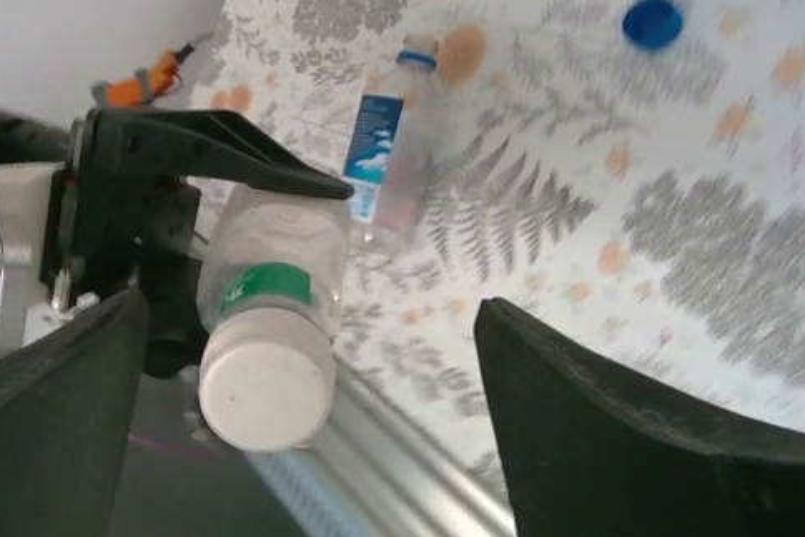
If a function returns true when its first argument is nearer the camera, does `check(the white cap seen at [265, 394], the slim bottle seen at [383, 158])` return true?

yes

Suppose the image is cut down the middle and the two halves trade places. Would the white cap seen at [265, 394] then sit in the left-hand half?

no

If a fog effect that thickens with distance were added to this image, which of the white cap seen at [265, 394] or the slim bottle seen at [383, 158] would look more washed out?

the slim bottle

